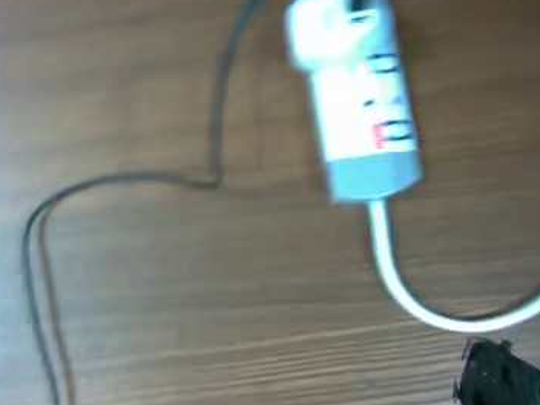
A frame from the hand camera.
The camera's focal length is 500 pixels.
Aligning the TCP with the socket at (361, 75) requires a shift to the right.
The axial distance from the jaws to the socket at (361, 75) is thirty-one centimetres.
